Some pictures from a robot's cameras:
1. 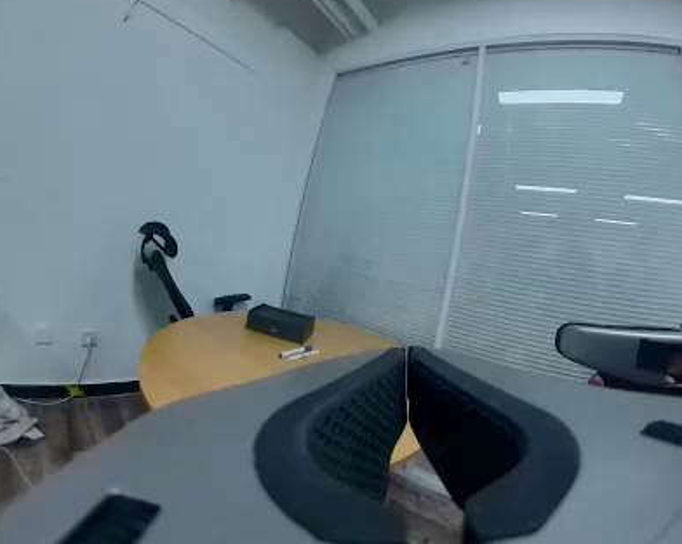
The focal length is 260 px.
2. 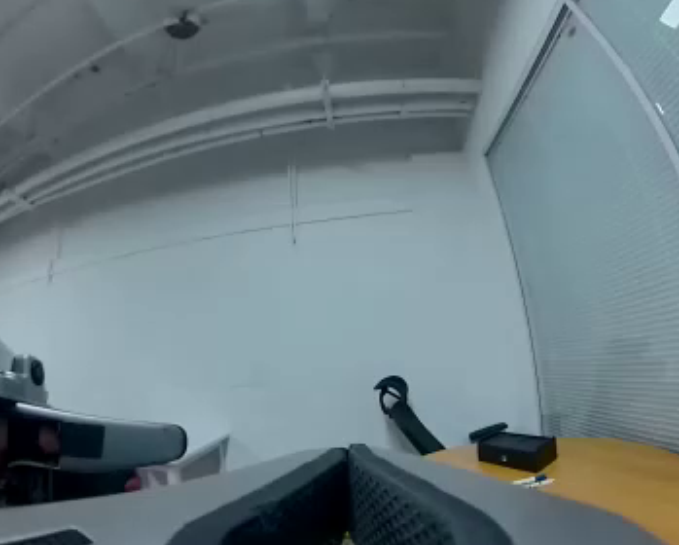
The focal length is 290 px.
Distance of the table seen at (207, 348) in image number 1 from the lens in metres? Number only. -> 0.95
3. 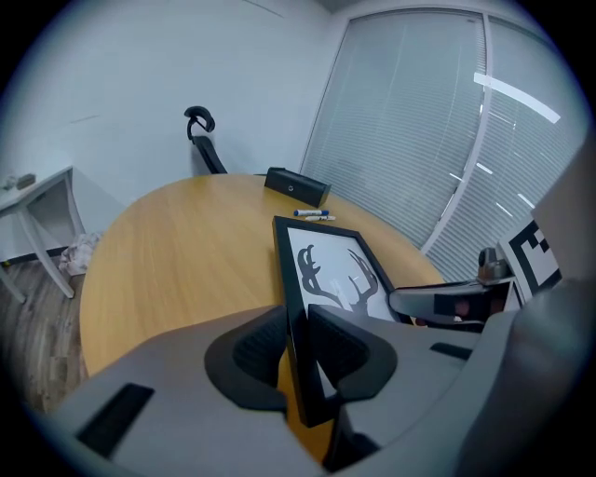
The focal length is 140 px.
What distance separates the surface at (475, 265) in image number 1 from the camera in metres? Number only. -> 1.14
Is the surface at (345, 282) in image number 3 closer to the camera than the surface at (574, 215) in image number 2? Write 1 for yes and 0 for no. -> 1
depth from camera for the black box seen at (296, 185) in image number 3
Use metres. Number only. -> 0.53
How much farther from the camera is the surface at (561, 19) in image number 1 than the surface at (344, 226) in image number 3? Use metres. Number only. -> 0.27
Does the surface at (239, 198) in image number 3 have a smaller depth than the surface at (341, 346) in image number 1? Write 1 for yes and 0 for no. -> 1
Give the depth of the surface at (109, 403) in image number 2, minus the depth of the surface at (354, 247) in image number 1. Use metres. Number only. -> 0.40
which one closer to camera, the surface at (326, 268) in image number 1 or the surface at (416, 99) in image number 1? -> surface at (416, 99) in image number 1
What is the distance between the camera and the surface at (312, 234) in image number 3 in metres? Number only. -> 0.17
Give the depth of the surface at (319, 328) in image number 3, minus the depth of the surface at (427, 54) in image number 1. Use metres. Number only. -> -1.20
